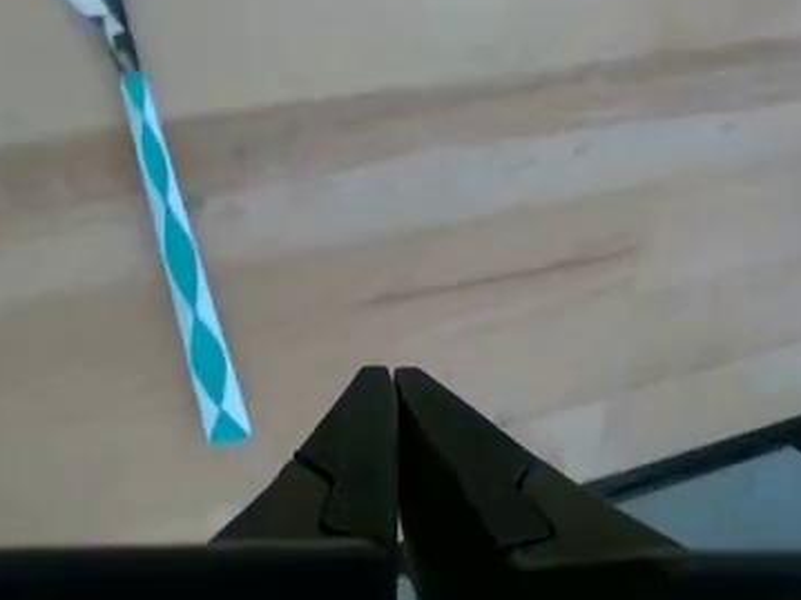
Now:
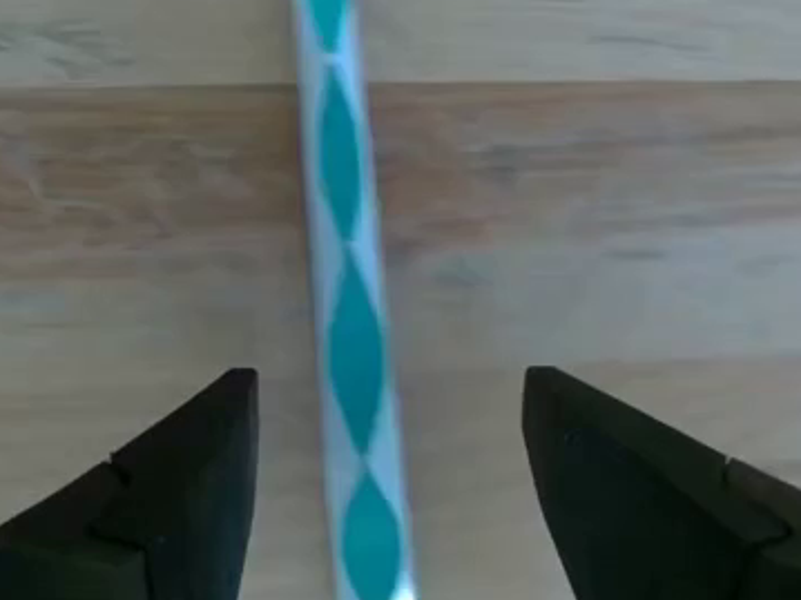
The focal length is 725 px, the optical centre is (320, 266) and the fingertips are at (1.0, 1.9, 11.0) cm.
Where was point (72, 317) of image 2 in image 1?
[26, 260]
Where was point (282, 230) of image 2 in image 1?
[130, 201]
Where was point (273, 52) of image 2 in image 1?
[110, 110]
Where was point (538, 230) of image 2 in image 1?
[266, 180]
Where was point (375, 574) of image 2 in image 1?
[212, 375]
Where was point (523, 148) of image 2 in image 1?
[249, 140]
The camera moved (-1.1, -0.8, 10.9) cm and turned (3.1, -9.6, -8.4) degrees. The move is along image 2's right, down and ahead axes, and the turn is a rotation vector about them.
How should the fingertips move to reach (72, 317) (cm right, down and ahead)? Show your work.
In image 1: (26, 260)
Lens distortion: small
Without the rotation = (26, 260) rotated by (-3.1, 9.6, 8.4) degrees = (160, 266)
Parallax in x = 160 - 72 = 88 px
Pixels from centre = 160 - 320 = -160 px
Depth = (focal length * move right - pixels from centre * move ahead) / parallax = (725 * (-1.1) - (-160) * 10.9) / 88 = (-797.5 - (-1744)) / 88 = 946.5 / 88 = 10.8 cm
Right of the camera = (x - centre x) * depth / focal length = (72 - 320) * 10.8 / 725 = -3.7 cm
Down from the camera = (y - centre y) * depth / focal length = (317 - 266) * 10.8 / 725 = 0.8 cm
Offset = (right, down, depth) - fingertips = (-3.7, 0.8, 10.8) - (1.0, 1.9, 11.0) = (-4.7, -1.1, -0.2) cm
Between the fingers? maybe
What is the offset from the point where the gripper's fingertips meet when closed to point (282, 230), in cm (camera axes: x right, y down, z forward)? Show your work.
In image 1: (130, 201)
Lens distortion: small
Without the rotation = (130, 201) rotated by (-3.1, 9.6, 8.4) degrees = (264, 224)
Parallax in x = 264 - 282 = -18 px
Pixels from centre = 264 - 320 = -56 px
Depth = (focal length * move right - pixels from centre * move ahead) / parallax = (725 * (-1.1) - (-56) * 10.9) / (-18) = (-797.5 - (-610.4)) / (-18) = -187.1 / (-18) = 10.4 cm
Right of the camera = (x - centre x) * depth / focal length = (282 - 320) * 10.4 / 725 = -0.5 cm
Down from the camera = (y - centre y) * depth / focal length = (230 - 266) * 10.4 / 725 = -0.5 cm
Offset = (right, down, depth) - fingertips = (-0.5, -0.5, 10.4) - (1.0, 1.9, 11.0) = (-1.5, -2.4, -0.6) cm
Between the fingers? no
